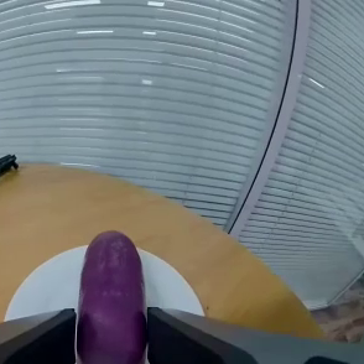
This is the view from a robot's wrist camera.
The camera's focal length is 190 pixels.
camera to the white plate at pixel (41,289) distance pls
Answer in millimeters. 115 mm
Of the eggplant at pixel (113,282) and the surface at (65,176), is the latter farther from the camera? yep
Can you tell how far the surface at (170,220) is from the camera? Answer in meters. 0.279 m
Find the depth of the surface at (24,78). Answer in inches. 11.4 in
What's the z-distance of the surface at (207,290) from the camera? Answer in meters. 0.186 m
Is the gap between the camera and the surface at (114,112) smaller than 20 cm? nope
